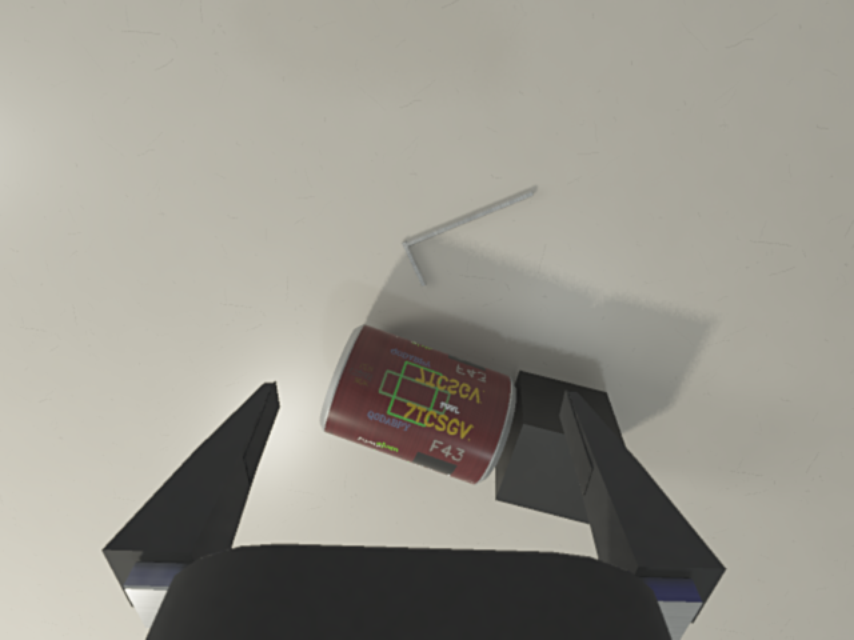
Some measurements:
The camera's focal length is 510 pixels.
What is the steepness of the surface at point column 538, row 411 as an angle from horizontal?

Roughly 90 degrees.

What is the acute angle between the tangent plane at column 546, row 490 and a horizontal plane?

Roughly 0 degrees.

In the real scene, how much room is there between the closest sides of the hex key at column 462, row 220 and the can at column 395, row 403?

Roughly 0.036 m.

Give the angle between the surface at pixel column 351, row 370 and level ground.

Roughly 43 degrees.

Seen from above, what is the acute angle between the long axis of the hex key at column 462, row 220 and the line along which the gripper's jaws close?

Roughly 26 degrees.

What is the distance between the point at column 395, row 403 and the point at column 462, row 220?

Roughly 0.118 m.

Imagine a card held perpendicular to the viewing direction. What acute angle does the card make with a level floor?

Roughly 26 degrees.

